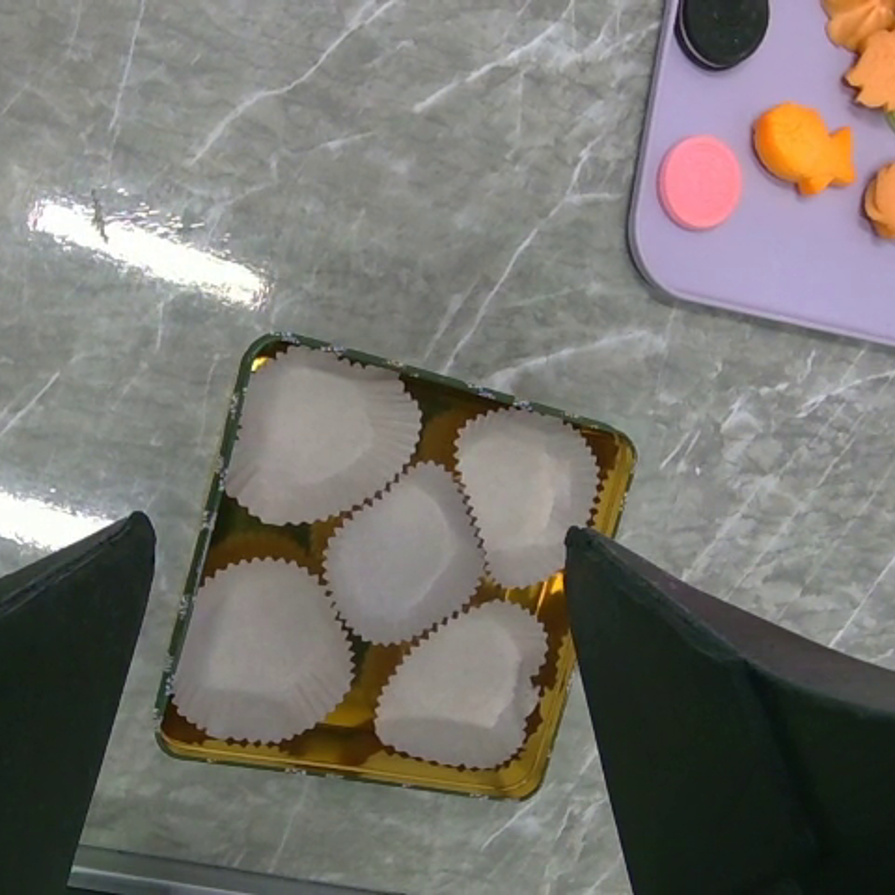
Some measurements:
**If this image were rotated 180 degrees, which side of the gripper would the pink disc at 700,181 be on, left or right?**
Left.

**After mirroring the image top-to-bottom, on which side of the gripper, right or left, would the black disc at 720,32 sit?**
Right.

